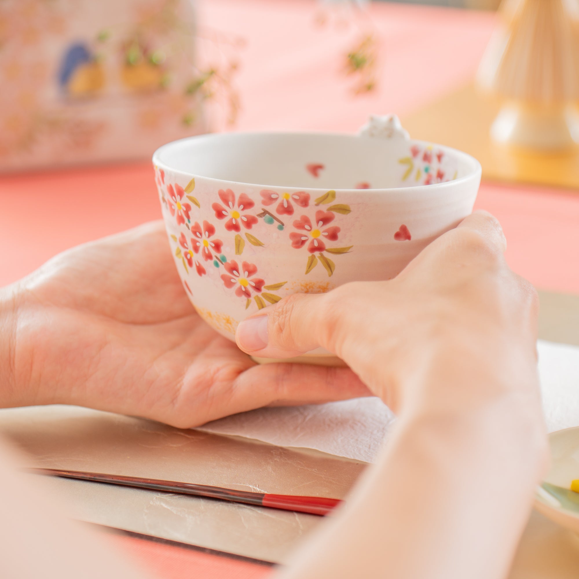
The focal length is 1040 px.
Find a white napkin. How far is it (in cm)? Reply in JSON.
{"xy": [375, 418], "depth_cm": 41.1}
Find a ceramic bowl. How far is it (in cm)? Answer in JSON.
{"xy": [303, 210], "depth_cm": 36.4}
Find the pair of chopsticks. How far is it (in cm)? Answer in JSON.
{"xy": [201, 491], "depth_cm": 36.2}
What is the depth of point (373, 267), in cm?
37.4
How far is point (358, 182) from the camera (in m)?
0.455
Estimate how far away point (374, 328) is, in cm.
34.0
